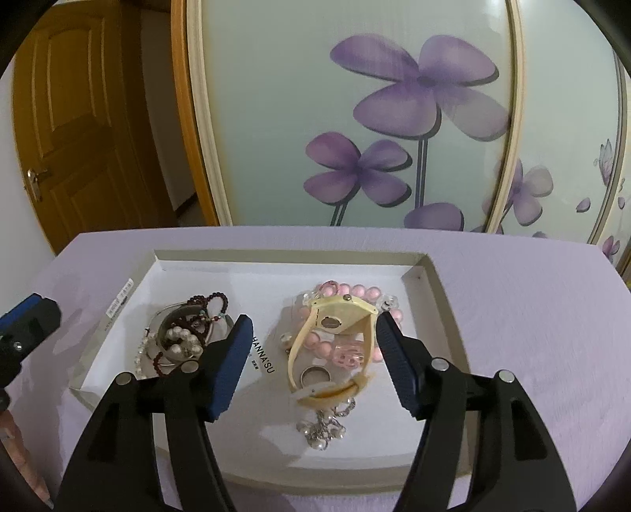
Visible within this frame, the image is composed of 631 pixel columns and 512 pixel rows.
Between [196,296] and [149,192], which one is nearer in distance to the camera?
[196,296]

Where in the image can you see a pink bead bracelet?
(355, 294)

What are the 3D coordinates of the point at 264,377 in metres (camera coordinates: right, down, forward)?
(-0.035, 0.086, 0.153)

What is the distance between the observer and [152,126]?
1.322 meters

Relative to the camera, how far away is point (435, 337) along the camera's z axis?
16.3cm

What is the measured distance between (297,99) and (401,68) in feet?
0.831

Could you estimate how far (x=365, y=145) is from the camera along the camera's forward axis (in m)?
0.534

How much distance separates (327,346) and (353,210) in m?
0.529

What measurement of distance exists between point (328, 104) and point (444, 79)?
29.0 centimetres

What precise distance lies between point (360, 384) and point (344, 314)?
51mm

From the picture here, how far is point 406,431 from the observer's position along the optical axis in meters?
0.116

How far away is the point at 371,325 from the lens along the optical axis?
154 mm

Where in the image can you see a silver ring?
[314,376]

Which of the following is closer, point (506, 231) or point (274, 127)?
point (274, 127)

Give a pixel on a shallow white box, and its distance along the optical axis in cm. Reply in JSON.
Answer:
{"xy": [430, 276], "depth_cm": 19.7}

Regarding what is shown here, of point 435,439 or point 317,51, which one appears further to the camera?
point 317,51

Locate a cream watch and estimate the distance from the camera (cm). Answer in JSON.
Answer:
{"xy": [339, 315], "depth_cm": 16.4}

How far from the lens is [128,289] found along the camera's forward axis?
0.637ft

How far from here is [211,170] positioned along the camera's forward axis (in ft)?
1.921

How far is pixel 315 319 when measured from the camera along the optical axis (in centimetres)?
16.1

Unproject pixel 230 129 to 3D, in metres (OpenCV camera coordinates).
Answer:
(-0.214, -0.320, 0.531)
